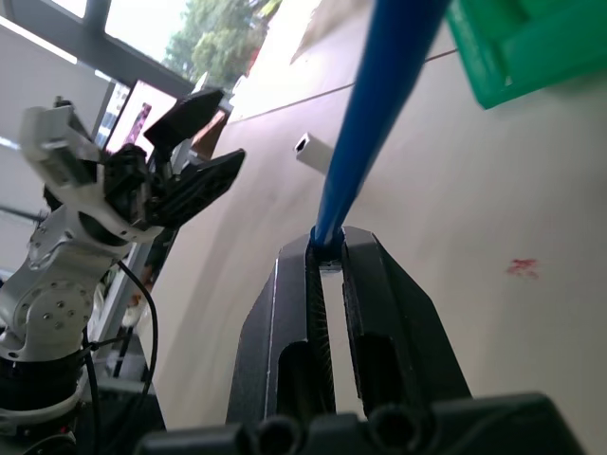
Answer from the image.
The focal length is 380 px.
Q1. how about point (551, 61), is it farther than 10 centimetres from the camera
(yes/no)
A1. Yes

